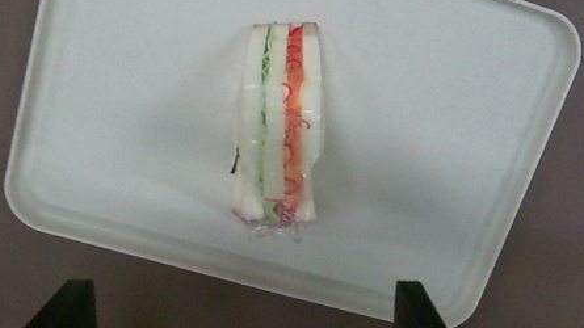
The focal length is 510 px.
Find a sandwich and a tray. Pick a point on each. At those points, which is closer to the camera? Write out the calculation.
Sandwich: pixel (280, 125), depth ~ 30.8 cm
Tray: pixel (126, 64), depth ~ 36.7 cm
Comparison: 30.8 < 36.7
Closer: sandwich
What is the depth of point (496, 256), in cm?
40.9
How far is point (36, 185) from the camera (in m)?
0.383
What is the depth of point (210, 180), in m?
0.388
